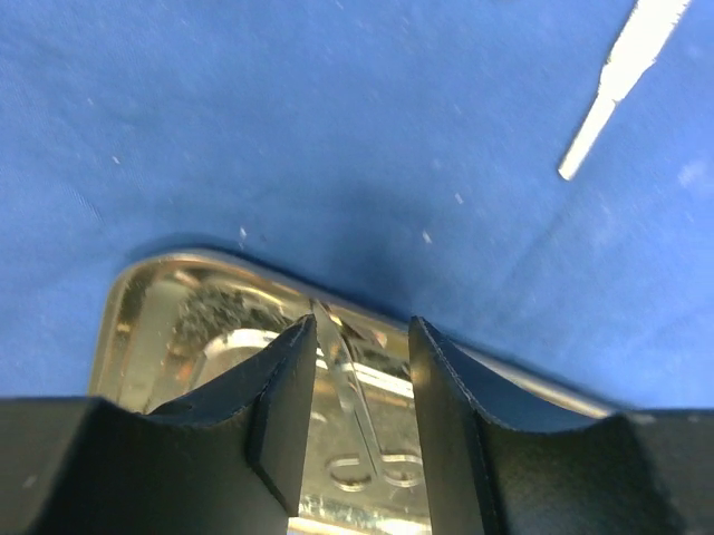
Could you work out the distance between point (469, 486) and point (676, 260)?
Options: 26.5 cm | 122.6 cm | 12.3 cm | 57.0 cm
12.3 cm
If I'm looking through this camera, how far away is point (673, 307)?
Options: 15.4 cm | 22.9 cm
15.4 cm
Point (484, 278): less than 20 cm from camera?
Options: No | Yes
Yes
